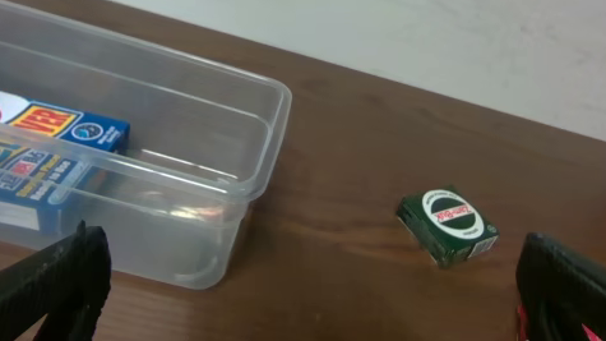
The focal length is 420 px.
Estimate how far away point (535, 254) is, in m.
0.088
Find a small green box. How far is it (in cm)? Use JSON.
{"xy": [453, 233], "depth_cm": 33.5}
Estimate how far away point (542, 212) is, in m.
0.442
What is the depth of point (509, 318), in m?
0.310
